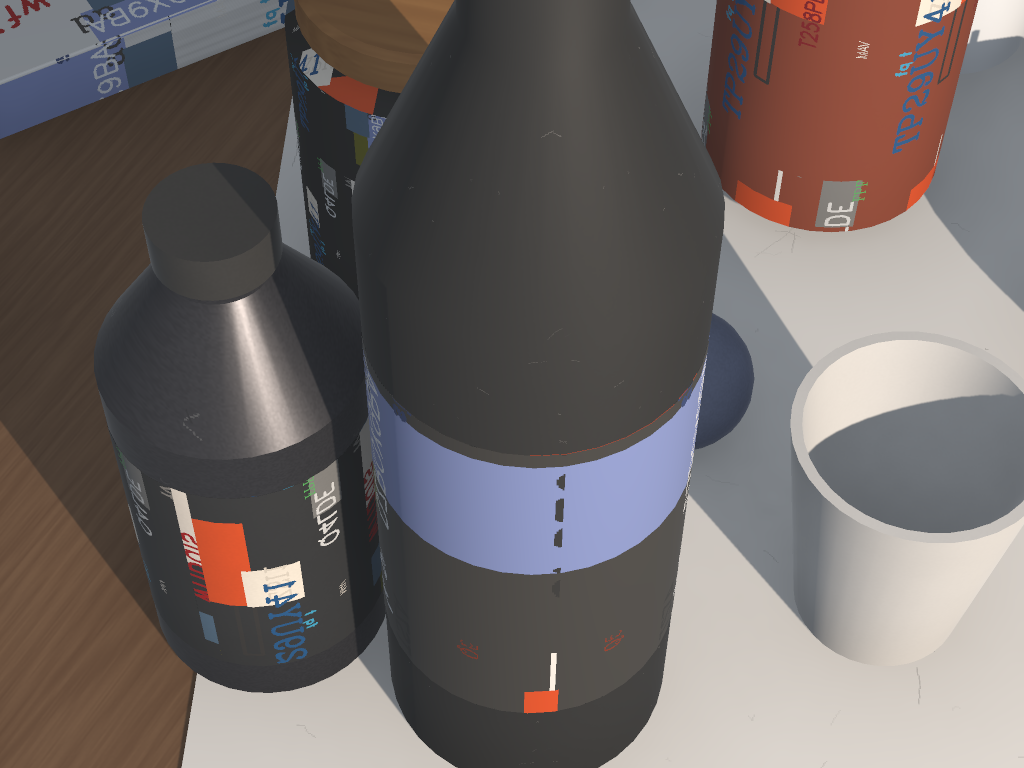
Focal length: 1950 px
Find the depth of the cup at x=907, y=469. Tell me briefly.
=> The cup at x=907, y=469 sits 54.9 cm from the camera.
What distance is there between the bottle at x=244, y=438 and the cup at x=907, y=469? Answer in a sentence.
=> The 3D distance between the bottle at x=244, y=438 and the cup at x=907, y=469 comes to 20.0 cm.
Estimate, in the real 3D scene, the distance from the spot at pixel x=436, y=633 to the spot at pixel x=690, y=488. Answer in a sentence.
=> The actual distance between the spot at pixel x=436, y=633 and the spot at pixel x=690, y=488 is close to 13.2 cm.
How far away from the viewer does the bottle at x=244, y=438 sit? Answer in a sentence.
=> By my estimate, the bottle at x=244, y=438 is 44.9 cm from the camera.
Are the camera and the spot at pixel x=473, y=587 more than 100 cm apart? Reply YES or NO.
=> NO
The spot at pixel x=627, y=416 and the spot at pixel x=378, y=605: distance? Answer in a sentence.
=> As the crow flies, the spot at pixel x=627, y=416 to the spot at pixel x=378, y=605 is 16.4 cm.
Which is at a greater distance from the camera, the spot at pixel x=128, y=537 or the spot at pixel x=436, y=633? Answer in a sentence.
=> Between the spot at pixel x=436, y=633 and the spot at pixel x=128, y=537, the one that lies farther from the camera is the spot at pixel x=128, y=537.
